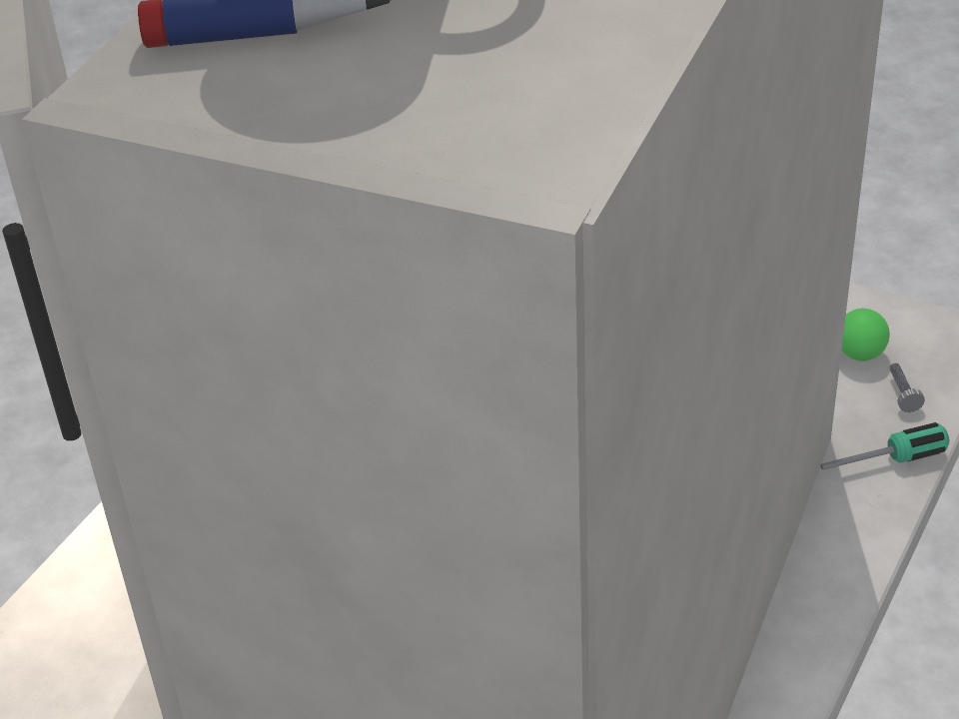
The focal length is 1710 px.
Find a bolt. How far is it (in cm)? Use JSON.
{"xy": [907, 394], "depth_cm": 124.4}
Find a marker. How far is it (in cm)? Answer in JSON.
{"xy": [236, 18], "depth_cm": 61.8}
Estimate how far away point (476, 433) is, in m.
0.608
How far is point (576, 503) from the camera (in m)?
0.611
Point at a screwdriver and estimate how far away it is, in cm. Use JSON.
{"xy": [905, 445], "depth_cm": 120.3}
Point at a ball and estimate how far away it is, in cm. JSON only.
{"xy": [864, 335], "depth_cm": 127.4}
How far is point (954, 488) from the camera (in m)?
2.340
